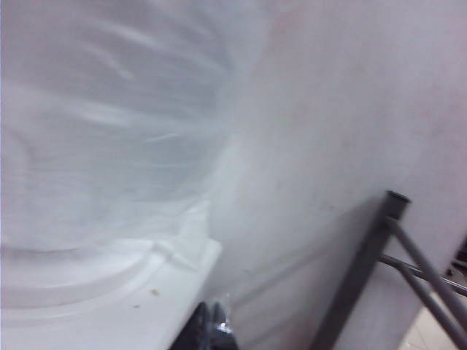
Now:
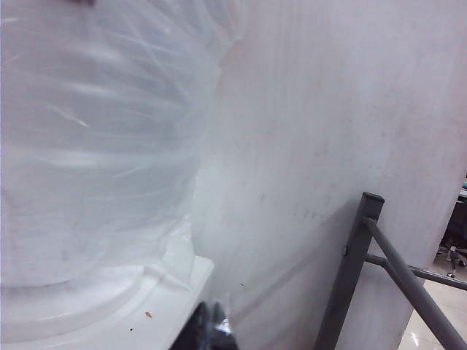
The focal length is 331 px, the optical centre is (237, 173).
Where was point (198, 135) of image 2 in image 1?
[234, 108]
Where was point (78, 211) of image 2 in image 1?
[102, 174]
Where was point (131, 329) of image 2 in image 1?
[136, 306]
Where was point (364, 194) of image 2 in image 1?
[389, 192]
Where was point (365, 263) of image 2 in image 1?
[377, 263]
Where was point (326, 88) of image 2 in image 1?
[364, 76]
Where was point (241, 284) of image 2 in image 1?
[245, 270]
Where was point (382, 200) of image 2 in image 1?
[408, 201]
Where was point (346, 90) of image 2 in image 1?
[385, 81]
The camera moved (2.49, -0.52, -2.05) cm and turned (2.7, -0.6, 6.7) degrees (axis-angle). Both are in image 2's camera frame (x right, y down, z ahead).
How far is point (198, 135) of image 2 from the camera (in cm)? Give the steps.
In image 1: (234, 108)
Lens distortion: small
Corrected for the turn = (234, 108) rotated by (-2.7, 0.6, -6.7) degrees = (231, 125)
Parallax in x = 231 - 198 = 33 px
Pixels from centre = 231 - 237 = -6 px
Depth = (focal length × move right - pixels from centre × move ahead) / parallax = (331 × 2.49 - (-6) × (-2.05)) / 33 = (824.19 - 12.3) / 33 = 811.89 / 33 = 24.6 cm
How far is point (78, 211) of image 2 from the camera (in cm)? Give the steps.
In image 1: (102, 174)
Lens distortion: small
Corrected for the turn = (102, 174) rotated by (-2.7, 0.6, -6.7) degrees = (108, 205)
Parallax in x = 108 - 78 = 30 px
Pixels from centre = 108 - 237 = -129 px
Depth = (focal length × move right - pixels from centre × move ahead) / parallax = (331 × 2.49 - (-129) × (-2.05)) / 30 = (824.19 - 264.45) / 30 = 559.74 / 30 = 18.7 cm
